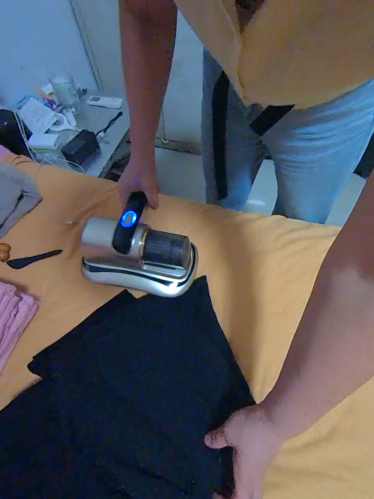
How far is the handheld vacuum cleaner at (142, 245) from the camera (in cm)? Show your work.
Edges: (82, 245), (194, 245)
Real size ≈ 20.9 cm
Size in pixels = 194 - 82 = 112 px
Focal length ≈ 210 px
Depth = focal length * real size / size in pixels = 210 * 20.9 / 112 = 39.2 cm
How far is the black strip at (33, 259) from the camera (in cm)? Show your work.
Edges: (6, 264), (62, 252)
Real size ≈ 13.2 cm
Size in pixels = sqrt((62 - 6)^2 + (264 - 252)^2) = 57 px
Depth = focal length * real size / size in pixels = 210 * 13.2 / 57 = 48.6 cm
